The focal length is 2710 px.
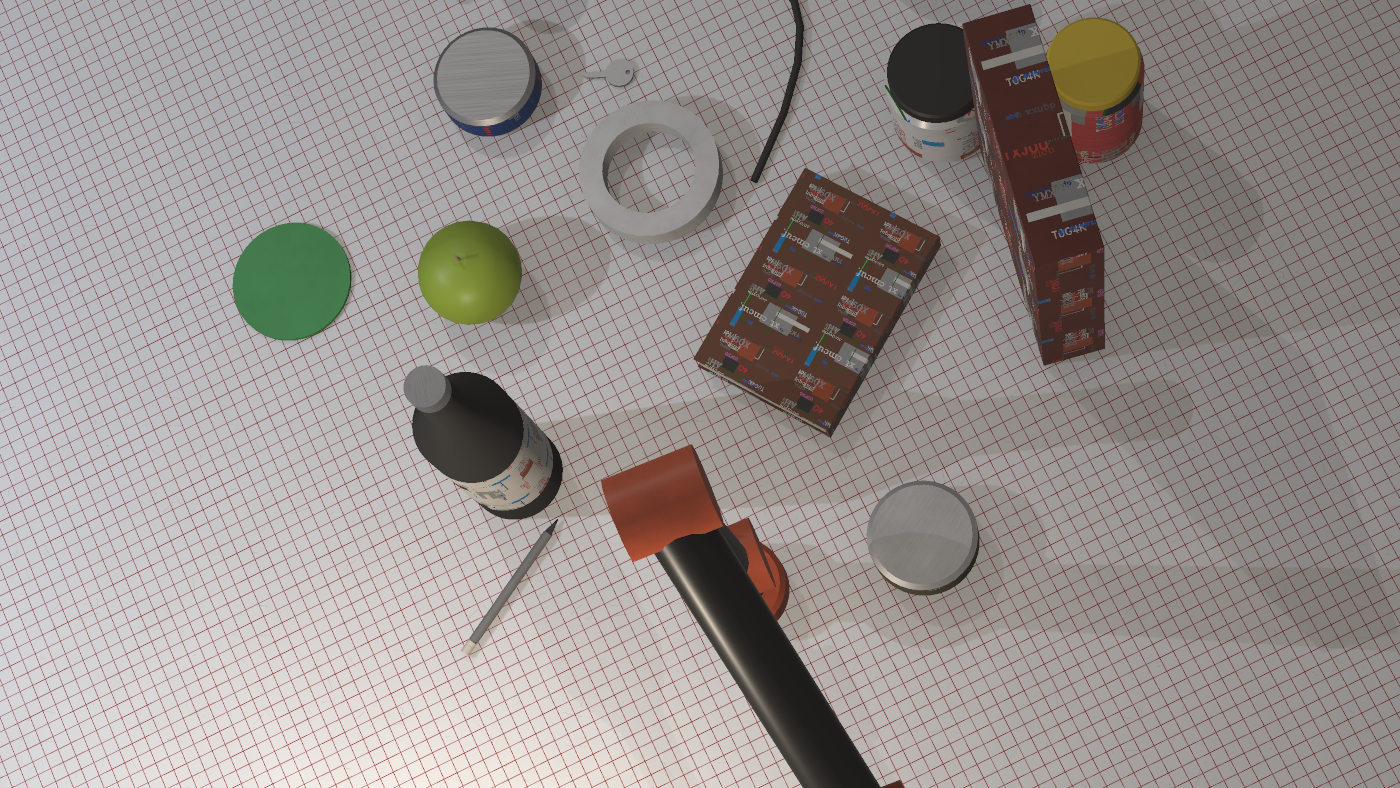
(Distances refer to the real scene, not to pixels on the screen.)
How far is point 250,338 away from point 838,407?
49.1cm

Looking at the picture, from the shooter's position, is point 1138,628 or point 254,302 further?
point 254,302

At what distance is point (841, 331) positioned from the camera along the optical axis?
2124 mm

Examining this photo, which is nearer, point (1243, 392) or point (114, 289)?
point (1243, 392)

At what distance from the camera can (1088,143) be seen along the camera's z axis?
2.098m

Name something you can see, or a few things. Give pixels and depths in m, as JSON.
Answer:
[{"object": "jar", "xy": [932, 93], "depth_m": 2.073}]

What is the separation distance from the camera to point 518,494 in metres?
2.079

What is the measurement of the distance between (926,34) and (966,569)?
0.411 m

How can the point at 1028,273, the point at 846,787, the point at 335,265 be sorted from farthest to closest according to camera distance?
the point at 335,265
the point at 1028,273
the point at 846,787

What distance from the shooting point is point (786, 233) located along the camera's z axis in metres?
2.149

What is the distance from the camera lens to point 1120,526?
208.3cm

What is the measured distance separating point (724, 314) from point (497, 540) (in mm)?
254

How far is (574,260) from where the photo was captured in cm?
219.6

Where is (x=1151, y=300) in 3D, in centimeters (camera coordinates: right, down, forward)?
(35.3, -7.3, 212.0)

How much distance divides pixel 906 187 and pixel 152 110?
0.639 metres

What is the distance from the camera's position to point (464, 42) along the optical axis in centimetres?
221.6

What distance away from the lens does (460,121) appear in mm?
2205

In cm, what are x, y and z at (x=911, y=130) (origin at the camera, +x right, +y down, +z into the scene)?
(16.4, -20.5, 210.8)
